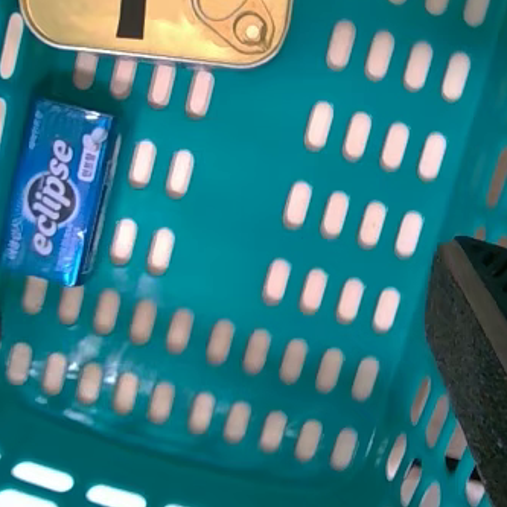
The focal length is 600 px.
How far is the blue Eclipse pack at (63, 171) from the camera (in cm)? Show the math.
True size ≈ 7.4 cm
Edges: (41, 276), (78, 108)
Size in pixels = sqrt((78 - 41)^2 + (276 - 108)^2) = 172 px
Depth = focal length * true size / size in pixels = 600 * 7.4 / 172 = 25.8 cm
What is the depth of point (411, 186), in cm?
27.4
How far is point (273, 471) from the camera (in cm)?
28.9
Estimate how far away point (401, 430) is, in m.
0.267
